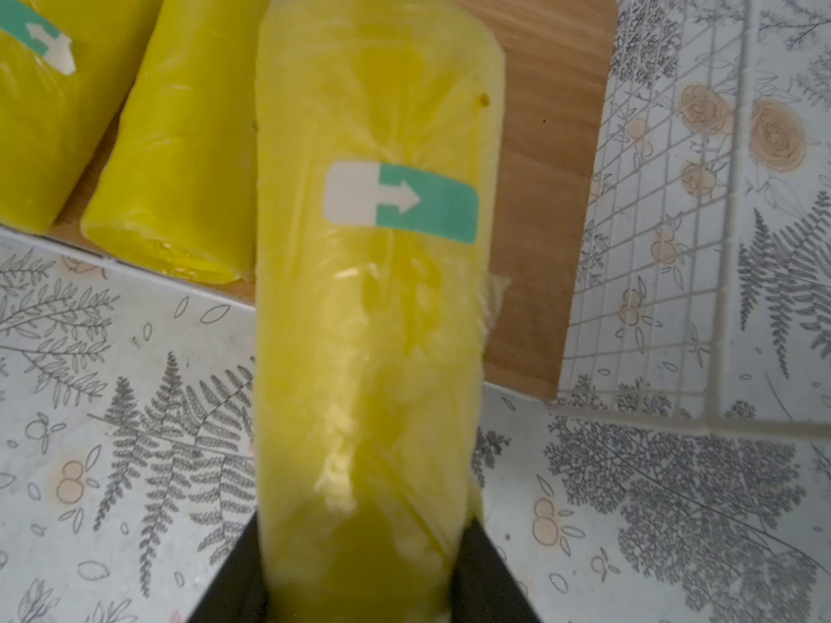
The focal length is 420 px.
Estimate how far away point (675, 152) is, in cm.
21.2
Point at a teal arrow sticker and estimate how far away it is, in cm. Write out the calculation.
Pixel: (386, 196)
Endpoints: (325, 188), (478, 211)
Apparent span = sqrt((478 - 325)**2 + (211 - 188)**2) = 155 px
Actual span ~ 2.7 cm
Distance = focal length * actual span / apparent span = 420 * 2.7 / 155 = 7.3 cm
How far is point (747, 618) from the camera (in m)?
0.170
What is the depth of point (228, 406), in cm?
16.2
